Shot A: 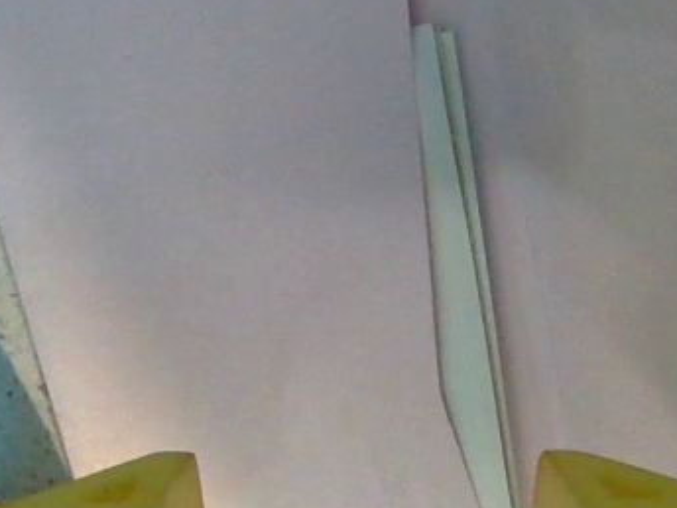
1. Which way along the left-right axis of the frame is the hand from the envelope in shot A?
Right
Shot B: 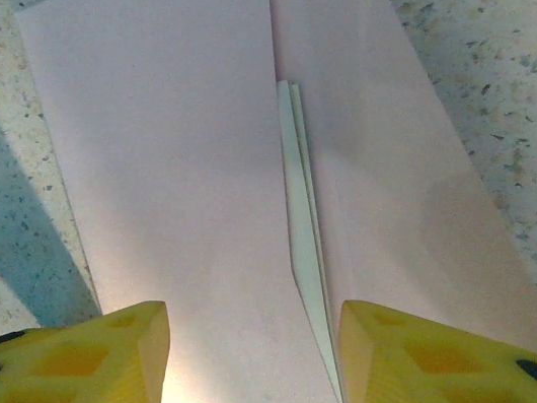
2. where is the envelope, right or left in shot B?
Left
